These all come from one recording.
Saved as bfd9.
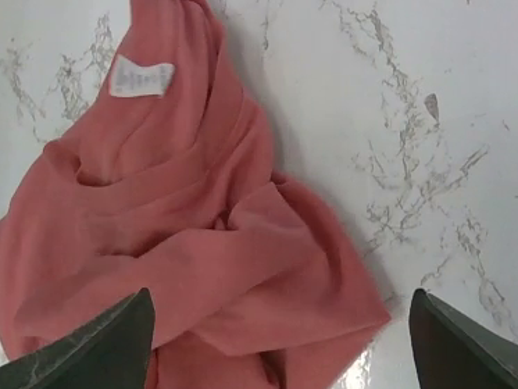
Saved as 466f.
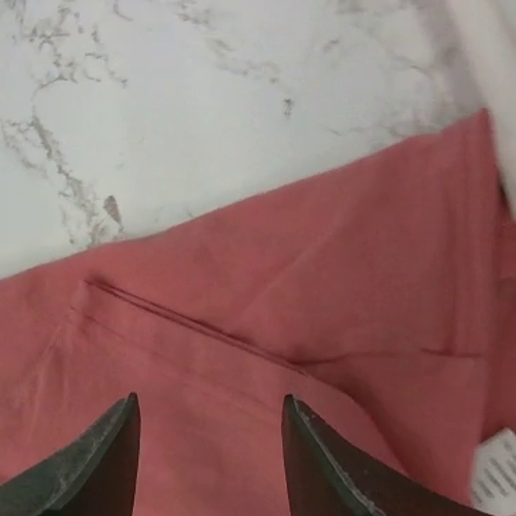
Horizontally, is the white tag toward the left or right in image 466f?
right
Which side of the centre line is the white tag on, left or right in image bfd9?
left
